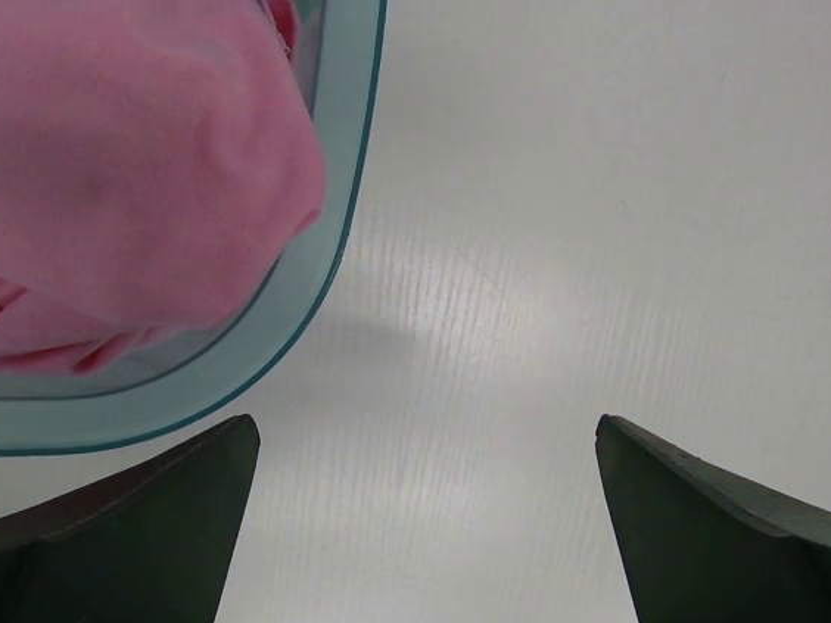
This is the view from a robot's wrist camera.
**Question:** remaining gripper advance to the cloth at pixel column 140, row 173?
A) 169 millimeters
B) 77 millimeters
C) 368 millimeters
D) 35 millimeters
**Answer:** D

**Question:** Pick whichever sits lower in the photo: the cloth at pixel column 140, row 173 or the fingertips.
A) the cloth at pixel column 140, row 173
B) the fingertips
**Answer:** B

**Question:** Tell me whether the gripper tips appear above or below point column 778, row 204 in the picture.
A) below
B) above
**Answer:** A

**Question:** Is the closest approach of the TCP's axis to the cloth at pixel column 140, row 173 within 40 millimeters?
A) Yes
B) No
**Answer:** B

